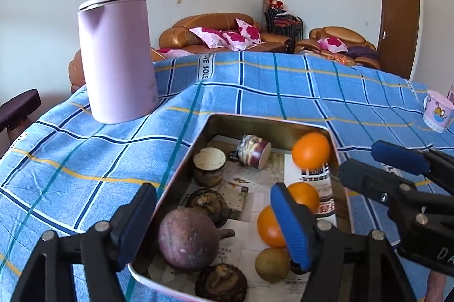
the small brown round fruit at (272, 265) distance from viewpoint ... 117 millimetres
